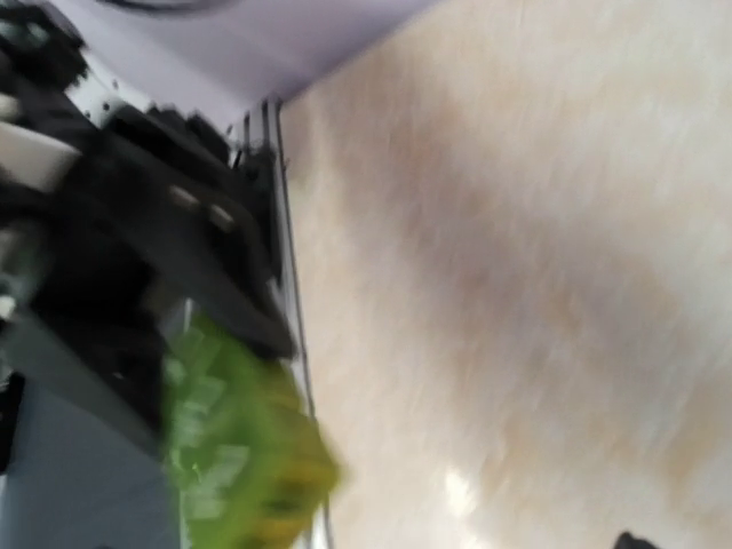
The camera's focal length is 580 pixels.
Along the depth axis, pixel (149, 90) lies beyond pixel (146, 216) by 54.0 centimeters.
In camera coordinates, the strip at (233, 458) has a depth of 13.2 centimeters.
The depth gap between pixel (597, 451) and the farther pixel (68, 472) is 26.0 centimeters.
